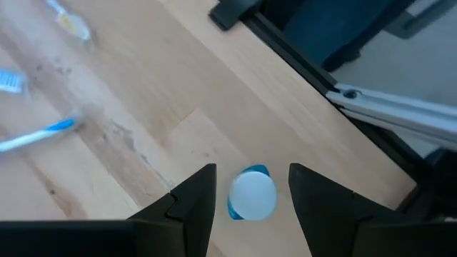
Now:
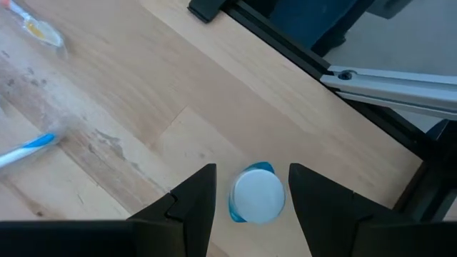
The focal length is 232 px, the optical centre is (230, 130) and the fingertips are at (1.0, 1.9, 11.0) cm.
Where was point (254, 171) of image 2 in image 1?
[251, 173]
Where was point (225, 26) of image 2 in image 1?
[241, 36]
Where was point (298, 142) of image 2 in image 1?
[297, 151]
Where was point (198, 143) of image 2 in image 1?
[204, 142]
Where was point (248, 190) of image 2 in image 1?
[246, 190]
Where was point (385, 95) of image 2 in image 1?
[388, 118]
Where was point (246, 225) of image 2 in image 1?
[243, 223]
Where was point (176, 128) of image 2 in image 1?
[184, 127]
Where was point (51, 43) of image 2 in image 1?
[79, 36]
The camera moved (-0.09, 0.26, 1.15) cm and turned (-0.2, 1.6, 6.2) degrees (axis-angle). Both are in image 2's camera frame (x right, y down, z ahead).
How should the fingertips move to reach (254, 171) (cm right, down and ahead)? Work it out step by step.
Match in image 1: (251, 173)
Lens distortion: small
Without the rotation = (251, 173) rotated by (0.2, -1.6, -6.2) degrees = (249, 170)
Shift in x = 249 - 254 = -5 px, too small to triangulate
Estimated depth ~ 9.4 cm
Right of the camera = (x - centre x) * depth / focal length = (254 - 230) * 9.4 / 232 = 1.0 cm
Down from the camera = (y - centre y) * depth / focal length = (171 - 130) * 9.4 / 232 = 1.7 cm
From the fingertips = (right, down, depth) - fingertips = (1.0, 1.7, 9.4) - (1.0, 1.9, 11.0) = (0.0, -0.2, -1.6) cm
Would the fingertips close on that exact spot? yes
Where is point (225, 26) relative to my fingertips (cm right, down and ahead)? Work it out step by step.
Match in image 1: (241, 36)
Lens distortion: small
Without the rotation = (241, 36) rotated by (0.2, -1.6, -6.2) degrees = (224, 35)
Shift in y = 35 - 26 = 9 px, too small to triangulate
Estimated depth ~ 21.1 cm
Right of the camera = (x - centre x) * depth / focal length = (225 - 230) * 21.1 / 232 = -0.5 cm
Down from the camera = (y - centre y) * depth / focal length = (26 - 130) * 21.1 / 232 = -9.5 cm
From the fingertips = (right, down, depth) - fingertips = (-0.5, -9.5, 21.1) - (1.0, 1.9, 11.0) = (-1.5, -11.4, 10.1) cm
Would the fingertips close on that exact spot? no
